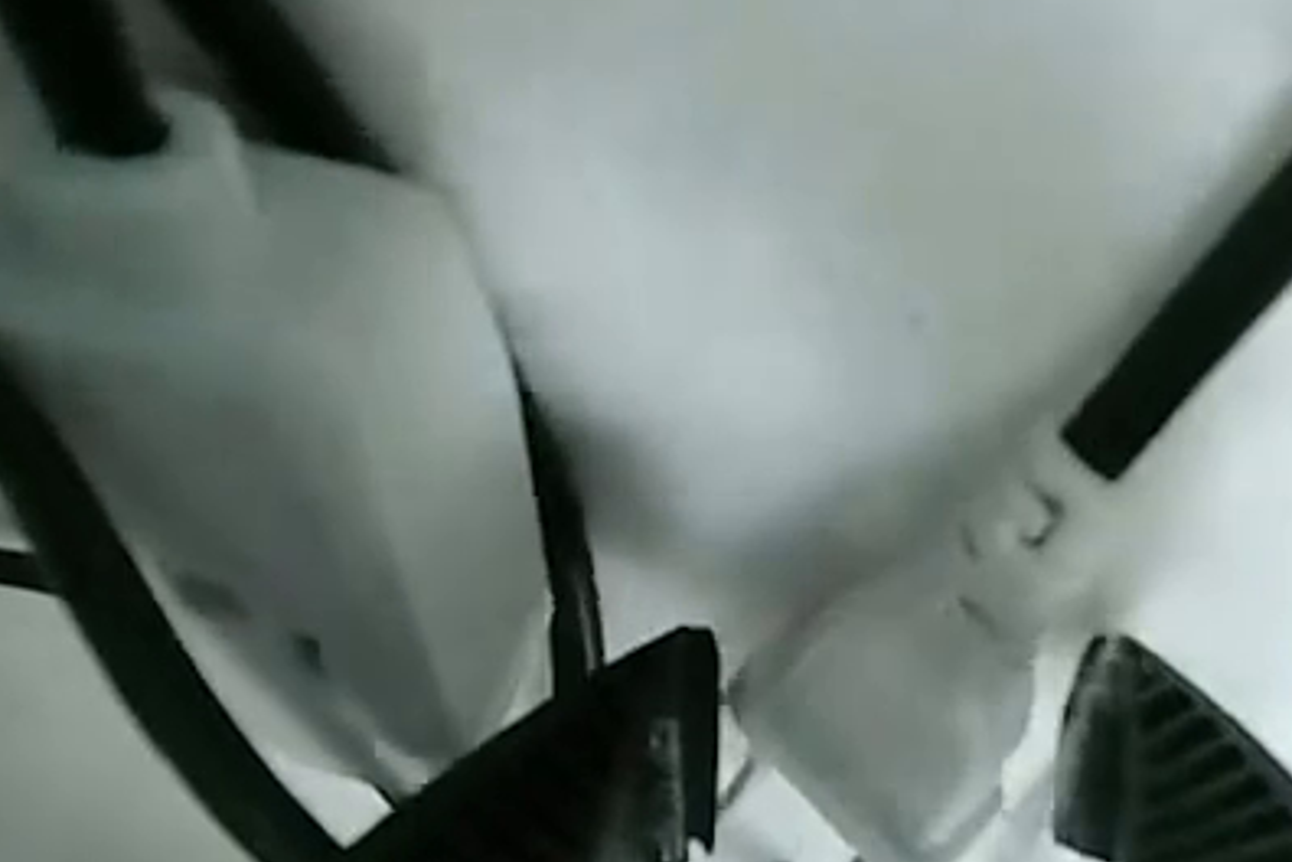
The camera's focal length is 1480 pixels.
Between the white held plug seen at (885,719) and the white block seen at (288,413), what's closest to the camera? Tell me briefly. The white block is closer.
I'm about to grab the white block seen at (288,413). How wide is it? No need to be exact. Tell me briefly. Around 3 centimetres across.
